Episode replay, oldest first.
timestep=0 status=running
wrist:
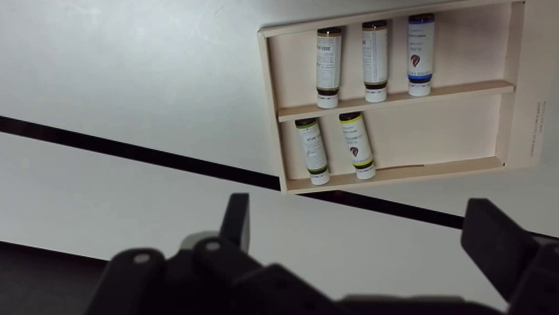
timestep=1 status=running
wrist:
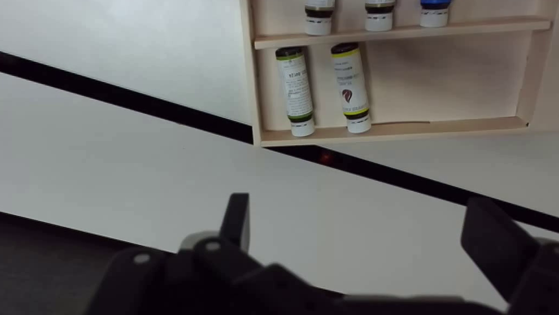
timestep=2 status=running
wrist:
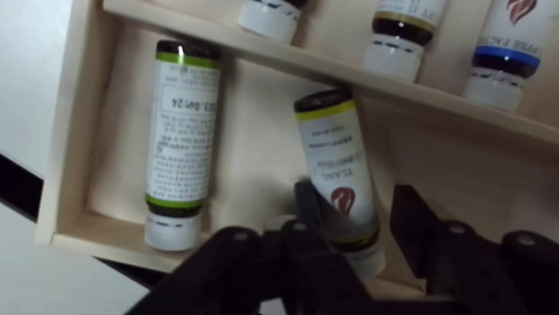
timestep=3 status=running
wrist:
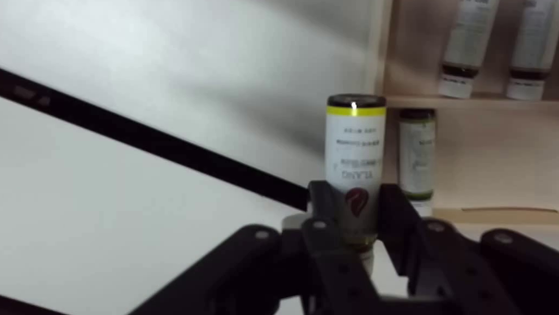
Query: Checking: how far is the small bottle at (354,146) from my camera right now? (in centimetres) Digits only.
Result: 16.1
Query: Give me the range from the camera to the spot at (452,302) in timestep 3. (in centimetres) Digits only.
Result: 8.9
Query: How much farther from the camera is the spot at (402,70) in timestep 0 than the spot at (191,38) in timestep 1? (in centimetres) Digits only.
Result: 6.7
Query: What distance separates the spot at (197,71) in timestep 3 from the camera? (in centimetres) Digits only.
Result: 27.6
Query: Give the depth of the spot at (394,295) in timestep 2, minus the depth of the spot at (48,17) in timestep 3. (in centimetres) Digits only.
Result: -8.1
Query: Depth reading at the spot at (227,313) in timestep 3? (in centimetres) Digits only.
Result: 9.8
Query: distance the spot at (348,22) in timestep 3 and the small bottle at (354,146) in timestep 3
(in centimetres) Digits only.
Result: 14.3
